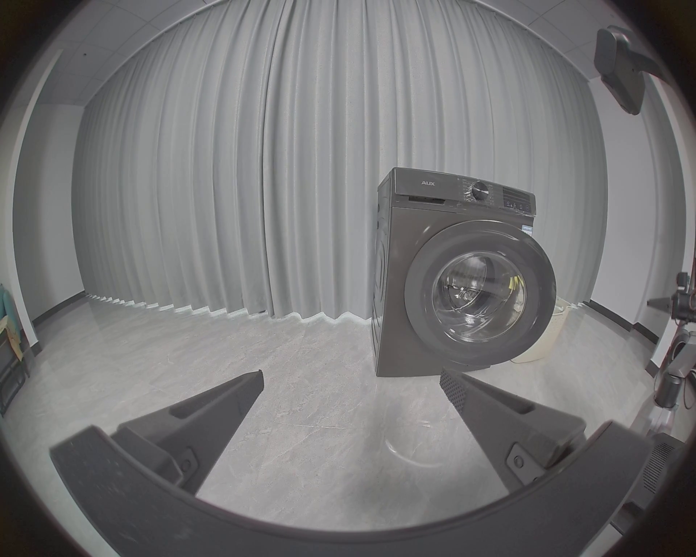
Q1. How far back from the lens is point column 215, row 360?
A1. 828 mm

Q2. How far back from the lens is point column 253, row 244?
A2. 1098 mm

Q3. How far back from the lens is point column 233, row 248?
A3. 1122 mm

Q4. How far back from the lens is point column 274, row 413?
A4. 602 mm

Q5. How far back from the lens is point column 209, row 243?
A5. 1108 mm

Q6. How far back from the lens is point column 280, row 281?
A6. 1186 mm

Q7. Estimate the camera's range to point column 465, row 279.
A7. 636 mm

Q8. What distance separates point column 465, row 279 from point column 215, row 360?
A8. 1234 mm

